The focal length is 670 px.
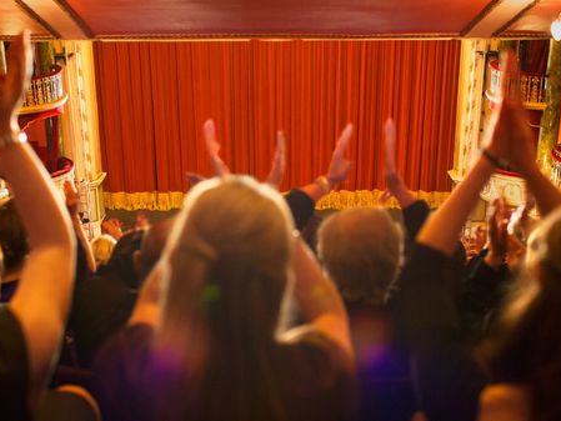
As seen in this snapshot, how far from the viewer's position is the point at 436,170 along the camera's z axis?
13.3 metres

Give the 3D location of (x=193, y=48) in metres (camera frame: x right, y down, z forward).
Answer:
(-1.63, -3.02, 12.44)

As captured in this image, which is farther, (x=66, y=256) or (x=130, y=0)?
(x=130, y=0)

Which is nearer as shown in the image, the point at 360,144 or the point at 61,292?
the point at 61,292

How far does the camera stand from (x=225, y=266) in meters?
1.03

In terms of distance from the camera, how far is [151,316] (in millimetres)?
1280

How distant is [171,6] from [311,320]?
3.54m

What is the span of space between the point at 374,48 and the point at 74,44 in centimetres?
541

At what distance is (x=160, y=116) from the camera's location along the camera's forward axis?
12860 mm

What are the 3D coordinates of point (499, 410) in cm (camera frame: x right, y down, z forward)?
(35, 32, 108)

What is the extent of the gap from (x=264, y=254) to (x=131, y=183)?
1236 centimetres

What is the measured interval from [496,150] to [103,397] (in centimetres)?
101

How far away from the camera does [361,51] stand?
12668mm

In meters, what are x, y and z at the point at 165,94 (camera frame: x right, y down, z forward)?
(-2.19, -2.21, 12.73)

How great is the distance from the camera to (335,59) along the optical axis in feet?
41.9

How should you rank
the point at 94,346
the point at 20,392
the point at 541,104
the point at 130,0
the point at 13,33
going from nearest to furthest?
the point at 20,392 < the point at 94,346 < the point at 130,0 < the point at 13,33 < the point at 541,104

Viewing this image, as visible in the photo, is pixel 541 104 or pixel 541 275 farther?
pixel 541 104

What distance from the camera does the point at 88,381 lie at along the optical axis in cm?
163

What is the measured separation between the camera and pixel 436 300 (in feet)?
4.67

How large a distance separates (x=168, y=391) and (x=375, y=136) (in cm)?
1251

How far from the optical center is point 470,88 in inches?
470

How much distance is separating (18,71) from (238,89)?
11.8 meters

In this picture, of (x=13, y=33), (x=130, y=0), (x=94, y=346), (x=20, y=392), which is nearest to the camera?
(x=20, y=392)
